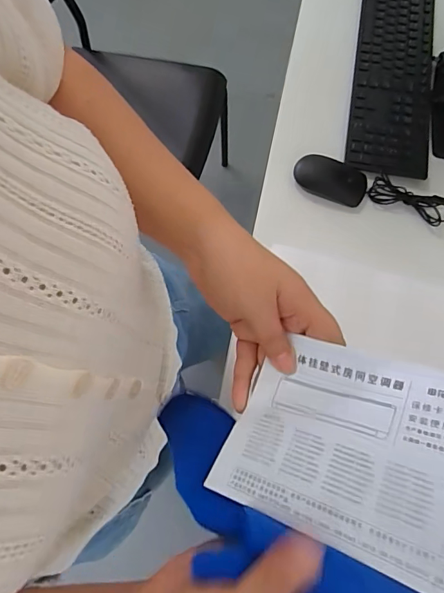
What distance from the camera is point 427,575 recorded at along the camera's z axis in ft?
0.705

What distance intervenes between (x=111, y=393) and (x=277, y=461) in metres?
0.108

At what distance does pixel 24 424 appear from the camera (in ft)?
0.627

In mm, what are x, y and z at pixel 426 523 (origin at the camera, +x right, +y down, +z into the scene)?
(102, 111, 228)

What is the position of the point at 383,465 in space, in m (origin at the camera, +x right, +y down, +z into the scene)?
(0.090, 0.091, 0.252)

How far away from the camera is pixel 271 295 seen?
0.301 metres

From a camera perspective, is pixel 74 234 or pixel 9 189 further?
pixel 74 234

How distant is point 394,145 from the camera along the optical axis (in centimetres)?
63.3

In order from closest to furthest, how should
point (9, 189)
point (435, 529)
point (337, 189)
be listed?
point (9, 189) → point (435, 529) → point (337, 189)

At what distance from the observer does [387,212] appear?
627mm

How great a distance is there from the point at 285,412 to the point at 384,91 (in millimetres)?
576

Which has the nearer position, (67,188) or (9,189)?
(9,189)

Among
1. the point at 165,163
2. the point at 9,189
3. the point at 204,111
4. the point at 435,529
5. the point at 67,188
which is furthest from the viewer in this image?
the point at 204,111

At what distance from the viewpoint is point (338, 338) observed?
308 millimetres

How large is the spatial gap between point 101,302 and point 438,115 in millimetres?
673

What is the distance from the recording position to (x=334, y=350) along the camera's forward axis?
30.8 cm

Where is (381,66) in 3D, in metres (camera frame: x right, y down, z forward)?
(0.263, -0.379, 0.666)

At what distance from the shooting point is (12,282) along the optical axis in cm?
17.9

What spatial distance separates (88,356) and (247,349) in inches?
5.72

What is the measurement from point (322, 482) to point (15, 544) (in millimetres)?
157

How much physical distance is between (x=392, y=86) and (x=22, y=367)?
27.12 inches

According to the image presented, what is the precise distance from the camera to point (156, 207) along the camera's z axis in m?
0.316

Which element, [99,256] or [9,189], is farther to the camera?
[99,256]
